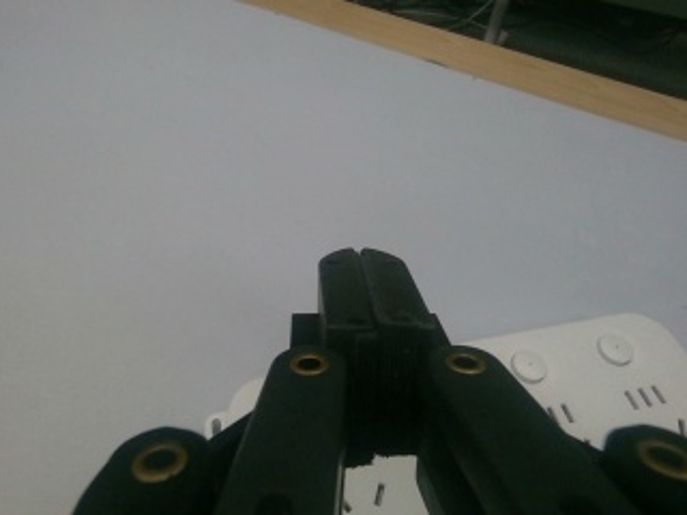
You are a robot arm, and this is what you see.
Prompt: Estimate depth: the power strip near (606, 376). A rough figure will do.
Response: Estimated at 8 in.

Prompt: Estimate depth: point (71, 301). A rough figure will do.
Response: Estimated at 10 in.

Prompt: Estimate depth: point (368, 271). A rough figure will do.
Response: Estimated at 4 in.

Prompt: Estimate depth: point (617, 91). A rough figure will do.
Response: Estimated at 17 in.

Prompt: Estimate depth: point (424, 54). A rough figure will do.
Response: Estimated at 18 in.

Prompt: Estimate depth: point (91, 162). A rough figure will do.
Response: Estimated at 12 in.

